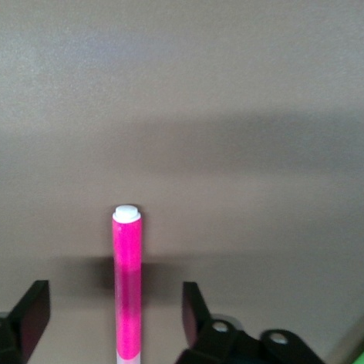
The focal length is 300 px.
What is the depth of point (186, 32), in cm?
14.1
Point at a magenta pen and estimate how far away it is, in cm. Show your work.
Position in the image: (127, 286)
Endpoints: (115, 287), (141, 287)
Size in pixels = 141 - 115 = 26 px
Real size ~ 1.5 cm
Depth = focal length * real size / size in pixels = 300 * 1.5 / 26 = 17.3 cm
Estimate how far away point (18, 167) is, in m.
0.168
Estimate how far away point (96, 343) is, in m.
0.201
